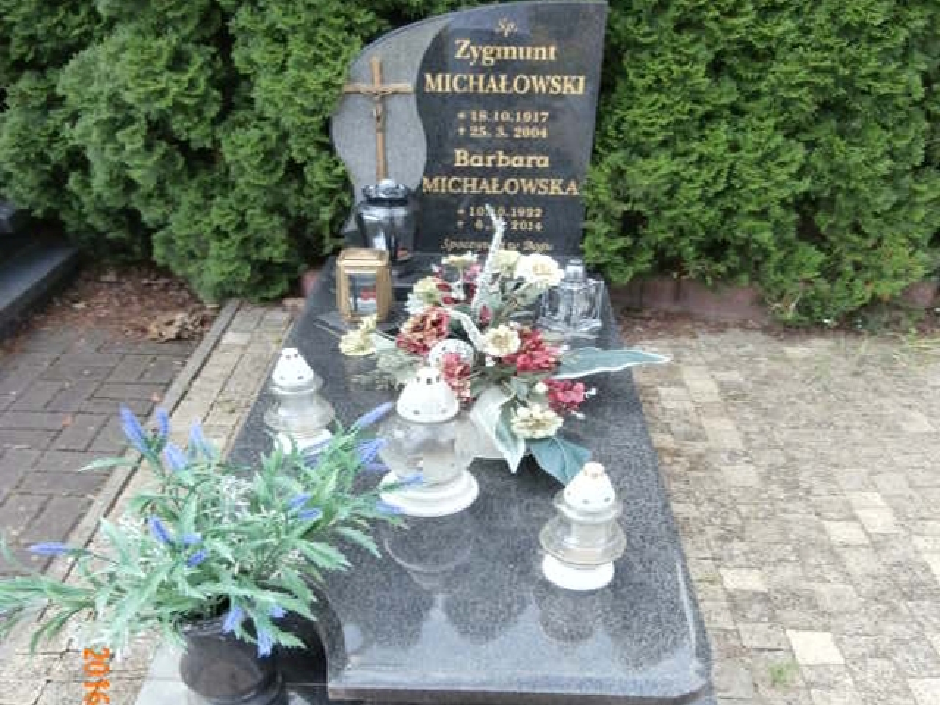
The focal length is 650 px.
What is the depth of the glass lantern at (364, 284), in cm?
206.0
